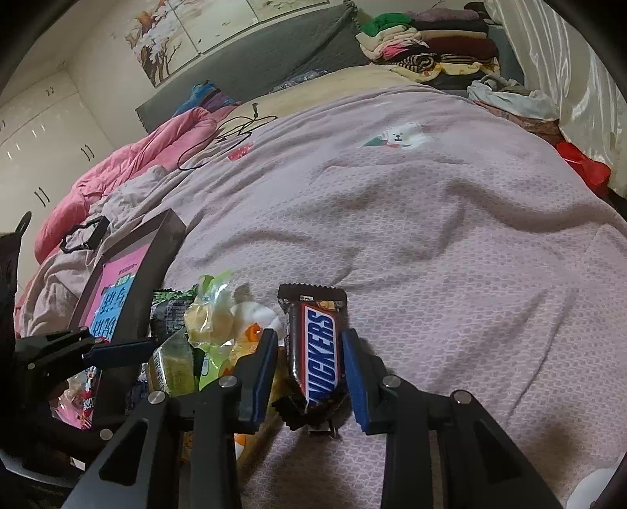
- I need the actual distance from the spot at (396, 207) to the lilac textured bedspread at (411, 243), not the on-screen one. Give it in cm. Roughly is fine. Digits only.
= 3
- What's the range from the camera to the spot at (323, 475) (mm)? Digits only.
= 79
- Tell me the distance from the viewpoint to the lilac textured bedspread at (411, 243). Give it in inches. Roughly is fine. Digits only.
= 6
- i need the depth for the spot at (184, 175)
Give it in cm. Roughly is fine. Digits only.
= 46
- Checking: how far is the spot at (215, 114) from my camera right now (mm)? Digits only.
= 1462
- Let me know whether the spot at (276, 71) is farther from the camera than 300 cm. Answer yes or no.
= no
